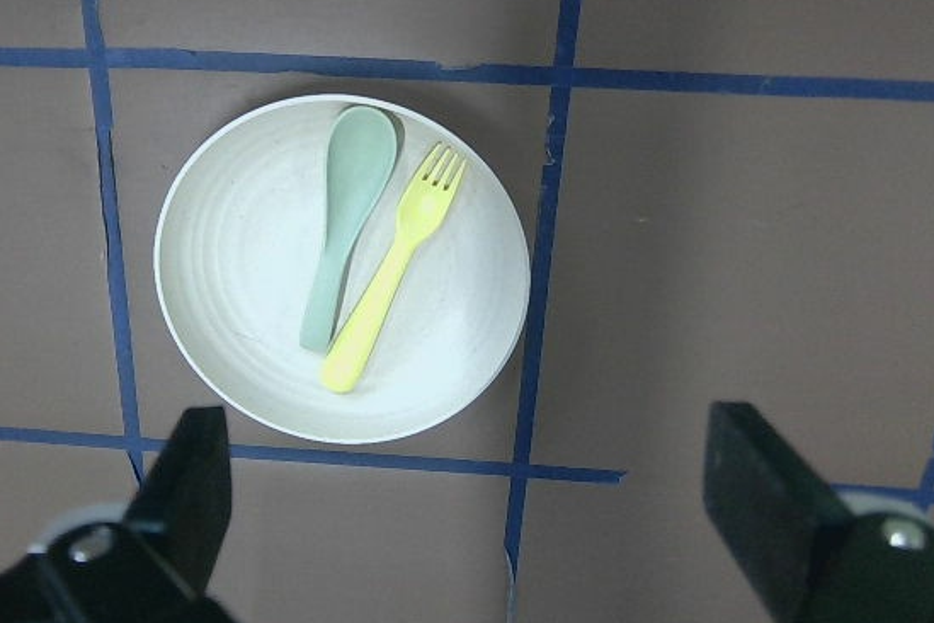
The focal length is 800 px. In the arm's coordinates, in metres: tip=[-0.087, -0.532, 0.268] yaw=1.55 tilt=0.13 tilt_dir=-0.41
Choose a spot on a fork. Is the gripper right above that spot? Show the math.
Fork: at (431, 191)
Where the gripper would land: (467, 152)
Gap right in the image ≈ -0.018 m
Gap up in the image ≈ -0.024 m
Image right, in the arm's axes = (cos(yaw), sin(yaw)) = (cos(1.55), sin(1.55)) = (0.021, 1.000)
Image up, in the arm's axes = (-sin(yaw), cos(yaw)) = (-1.000, 0.021)
Move = gap right * image right + gap up * image up = -0.018 * (0.021, 1.000) + (-0.024) * (-1.000, 0.021) = (0.024, -0.019) m
Goal = tip + move = (-0.087, -0.532) + (0.024, -0.019) = (-0.063, -0.551) m
Distance to move = sqrt(0.024^2 + (-0.019)^2) = 0.031 m
Lined up (within 0.02 m)? 0.031 >= 0.02, so no
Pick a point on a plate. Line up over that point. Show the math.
Plate: at (242, 223)
Where the gripper would land: (467, 152)
Gap right in the image ≈ -0.122 m
Gap up in the image ≈ -0.046 m
Image right, in the arm's axes = (cos(yaw), sin(yaw)) = (cos(1.55), sin(1.55)) = (0.021, 1.000)
Image up, in the arm's axes = (-sin(yaw), cos(yaw)) = (-1.000, 0.021)
Move = gap right * image right + gap up * image up = -0.122 * (0.021, 1.000) + (-0.046) * (-1.000, 0.021) = (0.043, -0.123) m
Goal = tip + move = (-0.087, -0.532) + (0.043, -0.123) = (-0.044, -0.655) m
Distance to move = sqrt(0.043^2 + (-0.123)^2) = 0.130 m
Lined up before moving (within 0.02 m)? 0.130 >= 0.02, so no
